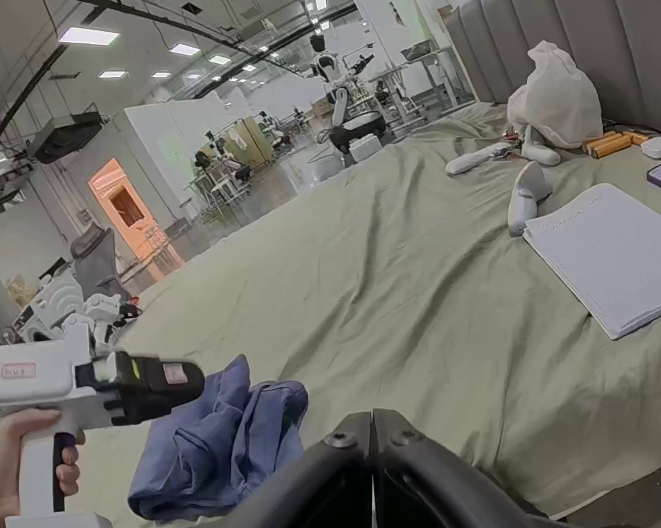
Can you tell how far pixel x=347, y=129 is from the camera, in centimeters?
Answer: 401
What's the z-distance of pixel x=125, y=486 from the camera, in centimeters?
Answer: 40
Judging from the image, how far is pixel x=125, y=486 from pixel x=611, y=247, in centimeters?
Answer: 71
